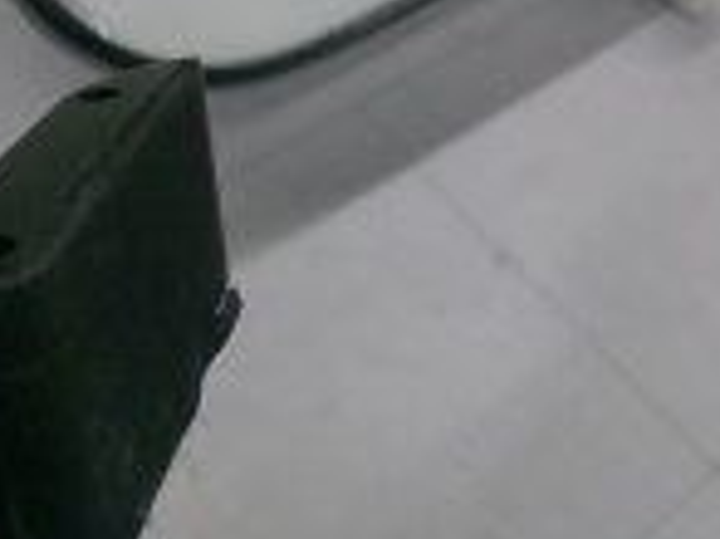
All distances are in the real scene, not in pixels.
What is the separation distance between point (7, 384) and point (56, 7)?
8.9 cm

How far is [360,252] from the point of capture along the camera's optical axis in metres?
0.182

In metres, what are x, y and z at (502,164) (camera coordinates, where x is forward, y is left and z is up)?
(0.192, -0.026, 0.019)

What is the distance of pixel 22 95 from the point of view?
202 millimetres

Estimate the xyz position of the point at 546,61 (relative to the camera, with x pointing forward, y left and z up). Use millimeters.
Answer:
(206, -37, 41)

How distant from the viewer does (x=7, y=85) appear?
0.668 feet

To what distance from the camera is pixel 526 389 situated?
0.548 ft

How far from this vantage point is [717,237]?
0.182 meters

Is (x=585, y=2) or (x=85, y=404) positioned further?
(x=585, y=2)

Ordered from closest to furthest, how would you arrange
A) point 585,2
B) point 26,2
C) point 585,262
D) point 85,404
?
point 85,404, point 26,2, point 585,262, point 585,2

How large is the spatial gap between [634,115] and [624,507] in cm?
7.9

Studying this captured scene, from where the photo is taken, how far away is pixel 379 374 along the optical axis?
0.169m

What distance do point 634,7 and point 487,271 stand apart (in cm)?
7.4

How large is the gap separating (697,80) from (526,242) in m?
0.054

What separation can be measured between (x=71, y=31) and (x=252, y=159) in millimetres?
46

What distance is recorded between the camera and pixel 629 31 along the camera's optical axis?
0.210 m

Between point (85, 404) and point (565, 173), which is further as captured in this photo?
point (565, 173)

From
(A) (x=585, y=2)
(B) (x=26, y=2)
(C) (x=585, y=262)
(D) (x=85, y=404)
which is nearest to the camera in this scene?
(D) (x=85, y=404)

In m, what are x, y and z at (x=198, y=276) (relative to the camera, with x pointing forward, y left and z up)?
(0.104, 0.015, -0.001)

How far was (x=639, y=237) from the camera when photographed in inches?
7.19

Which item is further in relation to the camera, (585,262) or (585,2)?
(585,2)

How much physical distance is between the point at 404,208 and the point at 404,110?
0.074ft

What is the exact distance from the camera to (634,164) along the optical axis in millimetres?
191
